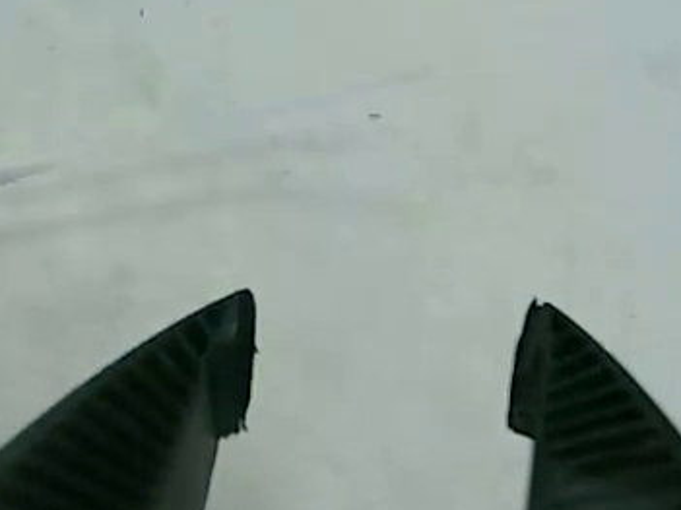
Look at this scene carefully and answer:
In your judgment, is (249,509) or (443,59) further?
(443,59)

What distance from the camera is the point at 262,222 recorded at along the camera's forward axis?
0.757ft

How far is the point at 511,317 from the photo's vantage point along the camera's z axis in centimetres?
22.5

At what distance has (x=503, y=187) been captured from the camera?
0.798 feet

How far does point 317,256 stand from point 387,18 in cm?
8.8

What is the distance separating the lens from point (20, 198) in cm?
22.7

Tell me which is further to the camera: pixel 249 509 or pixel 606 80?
pixel 606 80

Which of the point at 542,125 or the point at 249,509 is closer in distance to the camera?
the point at 249,509

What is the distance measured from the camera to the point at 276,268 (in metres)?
0.225

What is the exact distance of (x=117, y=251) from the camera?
0.223m

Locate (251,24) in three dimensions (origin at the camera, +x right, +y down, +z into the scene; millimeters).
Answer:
(-27, -71, 263)

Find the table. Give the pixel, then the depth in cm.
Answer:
(550, 18), 27.4 cm

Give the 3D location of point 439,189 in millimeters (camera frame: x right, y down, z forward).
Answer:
(27, -18, 241)

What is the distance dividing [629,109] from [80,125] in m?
0.160

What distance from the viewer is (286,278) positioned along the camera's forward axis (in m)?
0.224

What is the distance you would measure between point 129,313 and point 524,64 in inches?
5.47

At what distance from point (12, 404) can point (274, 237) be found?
0.075 meters

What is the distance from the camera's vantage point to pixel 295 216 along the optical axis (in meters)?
0.232
